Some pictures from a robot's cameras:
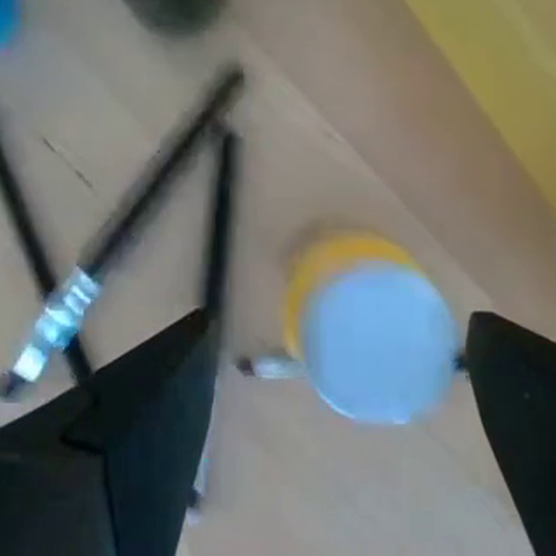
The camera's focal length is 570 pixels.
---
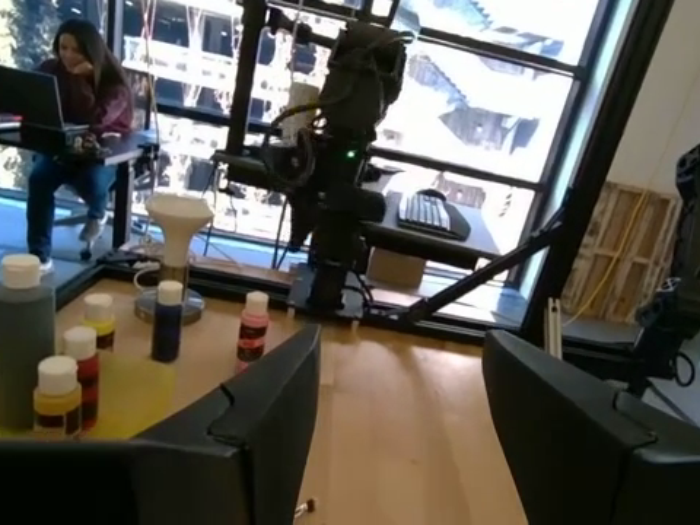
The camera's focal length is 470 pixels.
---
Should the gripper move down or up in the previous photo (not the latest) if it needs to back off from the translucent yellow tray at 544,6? down
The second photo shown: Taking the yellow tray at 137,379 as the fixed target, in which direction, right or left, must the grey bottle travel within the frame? right
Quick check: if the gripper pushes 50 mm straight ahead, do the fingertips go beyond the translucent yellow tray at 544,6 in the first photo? no
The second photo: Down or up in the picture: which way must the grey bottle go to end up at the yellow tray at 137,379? down
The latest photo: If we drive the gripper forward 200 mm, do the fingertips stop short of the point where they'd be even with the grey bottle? yes
